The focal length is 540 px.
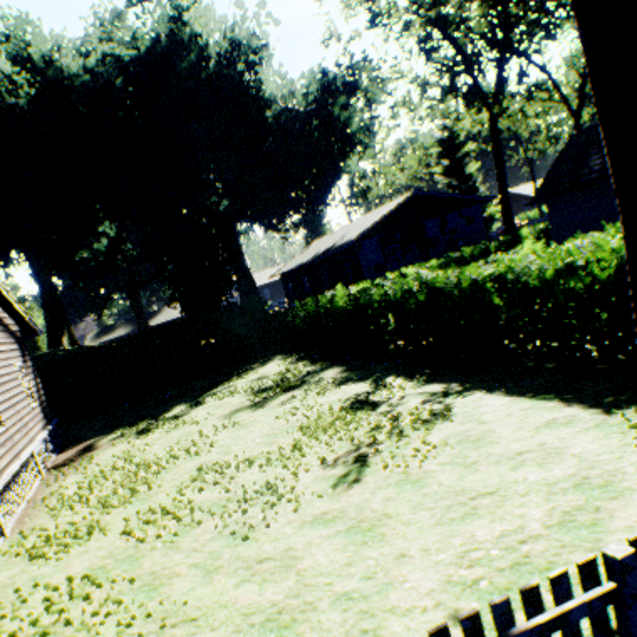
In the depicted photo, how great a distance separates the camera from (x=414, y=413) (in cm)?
1100

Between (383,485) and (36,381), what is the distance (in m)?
15.8

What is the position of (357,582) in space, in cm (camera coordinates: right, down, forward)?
(42, 290, 559)

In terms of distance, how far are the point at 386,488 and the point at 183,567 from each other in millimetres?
3156

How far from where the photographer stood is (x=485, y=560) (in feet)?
17.9

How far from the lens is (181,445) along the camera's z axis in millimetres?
14071

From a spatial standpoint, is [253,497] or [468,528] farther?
[253,497]

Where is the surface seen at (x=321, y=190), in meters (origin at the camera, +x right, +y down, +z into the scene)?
(-0.13, -9.86, 45.32)

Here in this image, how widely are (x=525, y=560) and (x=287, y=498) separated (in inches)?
153

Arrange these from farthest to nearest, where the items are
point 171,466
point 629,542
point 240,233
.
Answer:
1. point 240,233
2. point 171,466
3. point 629,542

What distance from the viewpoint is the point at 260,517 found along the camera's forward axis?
781cm

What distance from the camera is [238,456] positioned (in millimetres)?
11499

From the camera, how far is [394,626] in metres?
4.75

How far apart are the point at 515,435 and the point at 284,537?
401 centimetres

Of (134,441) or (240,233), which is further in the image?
(240,233)

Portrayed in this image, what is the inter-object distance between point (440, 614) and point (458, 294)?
9.81 meters

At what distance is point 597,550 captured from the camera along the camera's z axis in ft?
17.1

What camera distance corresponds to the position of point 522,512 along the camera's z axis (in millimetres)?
6265

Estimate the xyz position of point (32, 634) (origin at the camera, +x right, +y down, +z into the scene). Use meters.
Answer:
(-3.66, 4.05, 5.98)

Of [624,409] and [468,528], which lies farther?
[624,409]

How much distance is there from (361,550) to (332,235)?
46.9 meters

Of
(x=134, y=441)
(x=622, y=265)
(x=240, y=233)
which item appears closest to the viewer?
(x=622, y=265)

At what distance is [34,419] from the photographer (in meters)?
16.3
